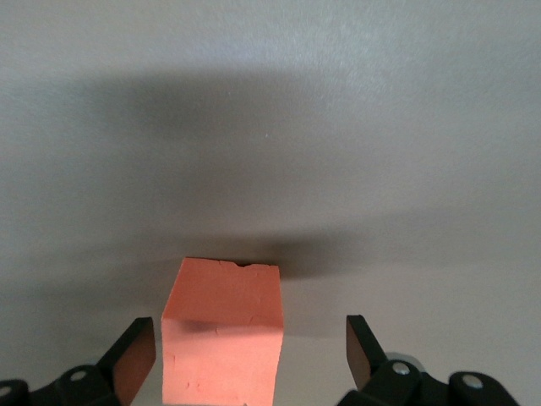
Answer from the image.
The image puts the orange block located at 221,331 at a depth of 0.163 m.
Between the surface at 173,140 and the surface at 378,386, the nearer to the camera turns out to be the surface at 378,386.
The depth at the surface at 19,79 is 0.172 m.
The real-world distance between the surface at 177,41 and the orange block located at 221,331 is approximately 0.150 m.
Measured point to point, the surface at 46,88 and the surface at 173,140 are 0.071 m apart.
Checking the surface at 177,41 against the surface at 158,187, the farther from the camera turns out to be the surface at 158,187.
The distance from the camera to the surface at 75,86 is 0.174 m.
